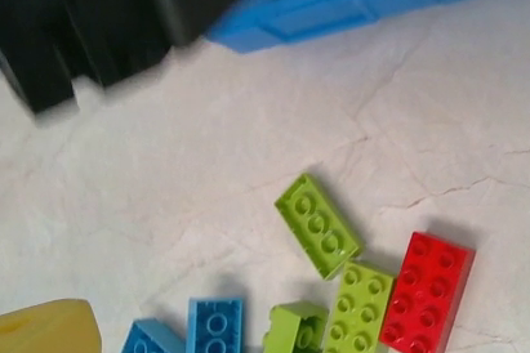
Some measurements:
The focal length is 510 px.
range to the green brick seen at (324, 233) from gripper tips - 22.7 cm.
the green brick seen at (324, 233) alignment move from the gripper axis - Left: 1.2 cm, then down: 12.5 cm.
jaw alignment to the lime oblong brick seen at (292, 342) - Left: 2.9 cm, then down: 16.3 cm.
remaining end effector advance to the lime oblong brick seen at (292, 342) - 13.8 cm.
